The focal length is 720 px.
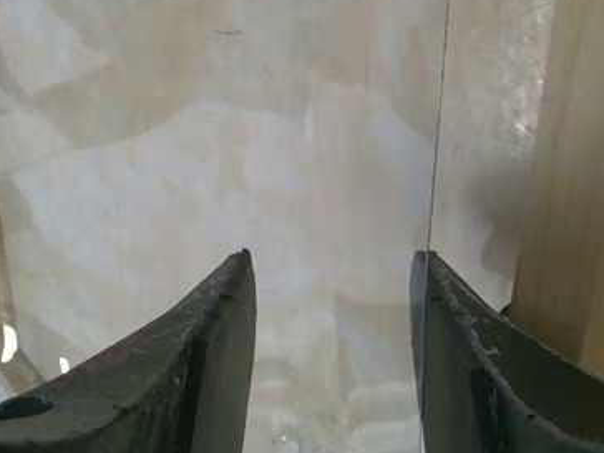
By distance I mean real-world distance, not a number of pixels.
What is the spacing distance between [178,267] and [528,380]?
200 millimetres

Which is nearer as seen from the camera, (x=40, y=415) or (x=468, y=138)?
(x=40, y=415)

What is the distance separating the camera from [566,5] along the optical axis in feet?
0.345

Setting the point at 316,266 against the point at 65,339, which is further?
the point at 65,339

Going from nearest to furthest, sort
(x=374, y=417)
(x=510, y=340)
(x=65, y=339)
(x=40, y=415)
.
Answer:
(x=40, y=415)
(x=510, y=340)
(x=374, y=417)
(x=65, y=339)

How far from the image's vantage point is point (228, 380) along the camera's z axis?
11.2cm

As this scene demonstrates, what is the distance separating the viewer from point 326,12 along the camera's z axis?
168mm

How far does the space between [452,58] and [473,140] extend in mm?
17

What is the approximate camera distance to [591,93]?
0.105m

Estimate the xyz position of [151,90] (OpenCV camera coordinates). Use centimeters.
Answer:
(-5.1, -4.7, 24.9)

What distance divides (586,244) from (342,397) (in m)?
0.107

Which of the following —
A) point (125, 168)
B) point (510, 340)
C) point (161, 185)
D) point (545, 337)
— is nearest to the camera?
point (510, 340)

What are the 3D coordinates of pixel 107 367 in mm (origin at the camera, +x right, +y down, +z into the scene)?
(-24, 17, 91)

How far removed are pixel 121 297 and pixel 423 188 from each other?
0.653 ft

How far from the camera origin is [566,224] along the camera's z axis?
11.6 centimetres

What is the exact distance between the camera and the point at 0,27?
1.194 ft

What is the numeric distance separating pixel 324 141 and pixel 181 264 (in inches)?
4.12

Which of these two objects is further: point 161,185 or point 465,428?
point 161,185

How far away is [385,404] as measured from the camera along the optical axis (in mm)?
190

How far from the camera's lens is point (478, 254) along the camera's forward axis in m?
0.151

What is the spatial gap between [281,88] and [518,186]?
7.7cm

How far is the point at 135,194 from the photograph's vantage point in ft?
0.930

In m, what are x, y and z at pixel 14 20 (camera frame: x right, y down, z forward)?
(-0.137, -0.098, 0.344)
